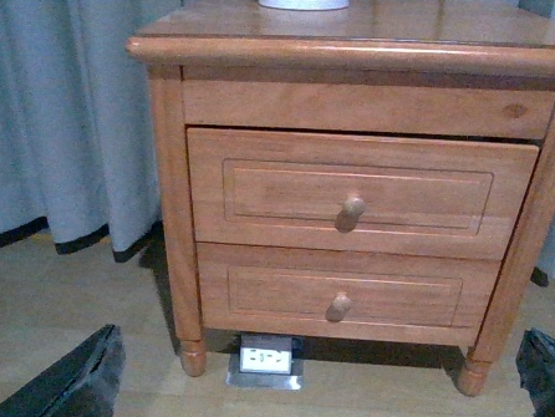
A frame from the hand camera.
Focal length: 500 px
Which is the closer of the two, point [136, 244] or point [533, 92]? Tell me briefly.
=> Point [533, 92], it seems.
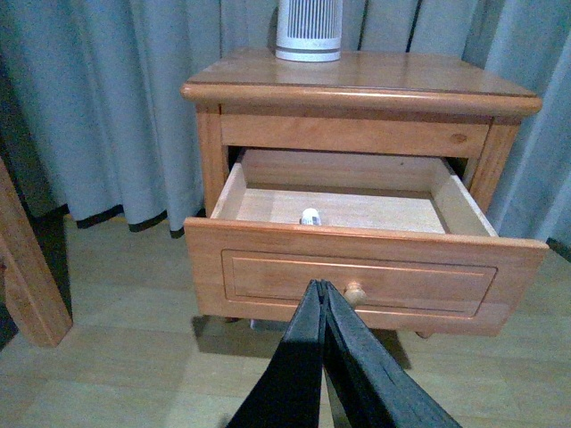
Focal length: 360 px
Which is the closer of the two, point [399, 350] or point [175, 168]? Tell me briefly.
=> Point [399, 350], it seems.
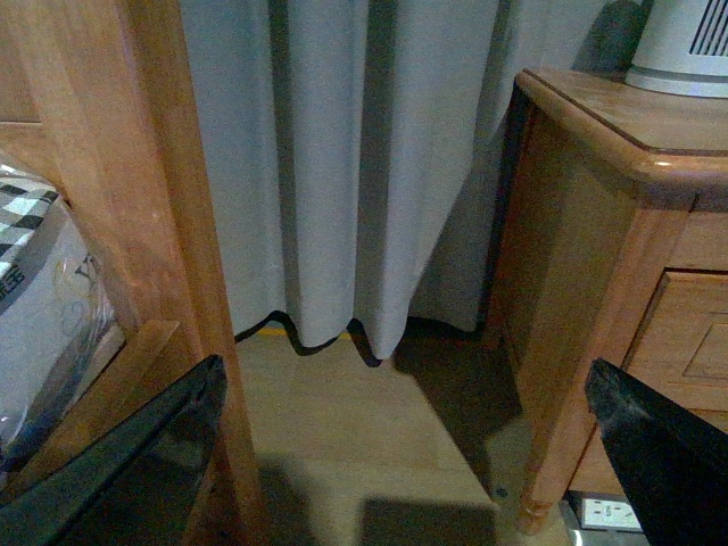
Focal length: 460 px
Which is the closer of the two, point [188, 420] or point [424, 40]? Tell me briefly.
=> Point [188, 420], it seems.
